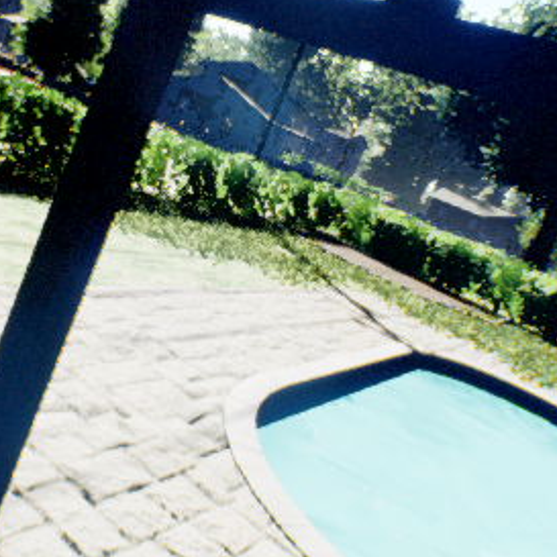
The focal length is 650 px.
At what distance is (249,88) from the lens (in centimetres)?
7227

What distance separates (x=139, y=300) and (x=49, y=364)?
6277 mm

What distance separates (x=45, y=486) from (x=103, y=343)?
2.59m

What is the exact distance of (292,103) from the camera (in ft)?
253

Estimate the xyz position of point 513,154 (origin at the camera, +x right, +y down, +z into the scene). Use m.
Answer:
(12.52, -6.88, 36.04)

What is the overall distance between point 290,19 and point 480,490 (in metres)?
13.7

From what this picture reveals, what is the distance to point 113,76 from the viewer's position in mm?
2089

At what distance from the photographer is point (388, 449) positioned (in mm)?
13528

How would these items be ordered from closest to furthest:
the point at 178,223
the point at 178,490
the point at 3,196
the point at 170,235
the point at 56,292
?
1. the point at 56,292
2. the point at 178,490
3. the point at 3,196
4. the point at 170,235
5. the point at 178,223

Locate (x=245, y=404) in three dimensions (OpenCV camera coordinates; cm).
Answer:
(-36, 124, 678)

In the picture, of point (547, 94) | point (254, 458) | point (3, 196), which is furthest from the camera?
point (3, 196)

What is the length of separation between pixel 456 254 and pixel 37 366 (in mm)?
23508

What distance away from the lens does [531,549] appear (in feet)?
44.8

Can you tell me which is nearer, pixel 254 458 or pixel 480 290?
pixel 254 458

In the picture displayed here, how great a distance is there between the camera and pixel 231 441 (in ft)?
19.3

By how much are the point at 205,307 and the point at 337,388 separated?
2.25 m

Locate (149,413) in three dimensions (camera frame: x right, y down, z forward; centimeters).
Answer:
(-114, 115, 579)

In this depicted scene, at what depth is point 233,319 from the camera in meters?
9.60

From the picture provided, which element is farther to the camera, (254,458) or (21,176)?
(21,176)

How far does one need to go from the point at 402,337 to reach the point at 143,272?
585 cm

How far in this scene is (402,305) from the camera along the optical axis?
677 inches

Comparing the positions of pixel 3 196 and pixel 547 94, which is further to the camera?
pixel 3 196

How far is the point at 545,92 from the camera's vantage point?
5.11ft
